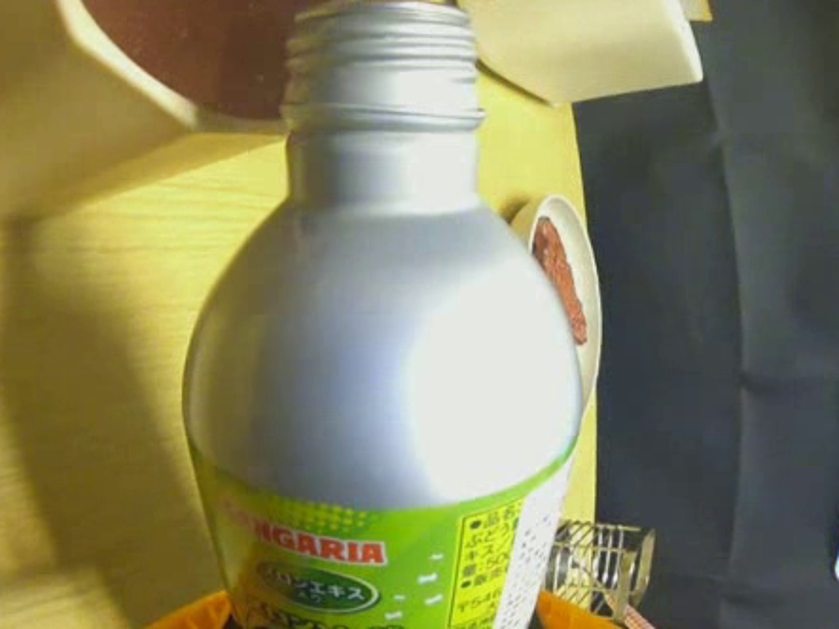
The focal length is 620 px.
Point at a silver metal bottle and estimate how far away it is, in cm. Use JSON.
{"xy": [381, 364], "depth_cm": 7.4}
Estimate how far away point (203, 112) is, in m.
0.120
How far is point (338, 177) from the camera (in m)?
0.078
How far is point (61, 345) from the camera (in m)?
0.192
